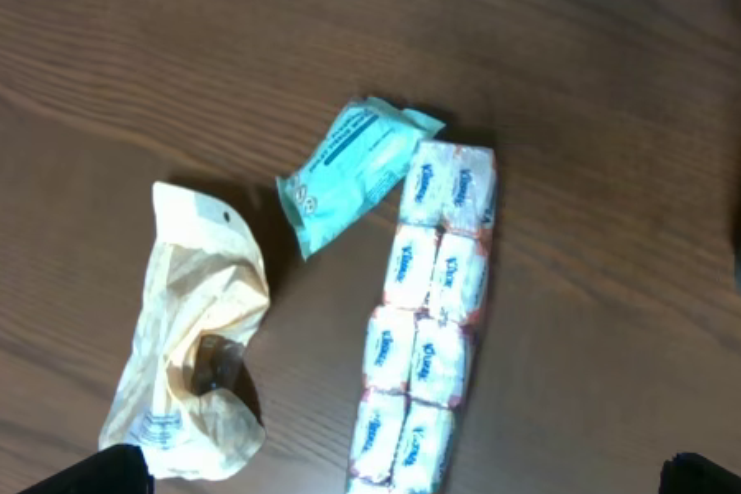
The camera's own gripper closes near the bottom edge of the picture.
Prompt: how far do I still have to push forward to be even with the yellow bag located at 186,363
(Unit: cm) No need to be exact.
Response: It's 24 centimeters.

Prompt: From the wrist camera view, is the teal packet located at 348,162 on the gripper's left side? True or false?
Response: True.

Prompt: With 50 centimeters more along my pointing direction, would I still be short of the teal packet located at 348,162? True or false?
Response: False.

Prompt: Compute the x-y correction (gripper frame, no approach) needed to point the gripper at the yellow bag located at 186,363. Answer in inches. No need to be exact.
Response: Move 6 inches to the left and 5 inches down.

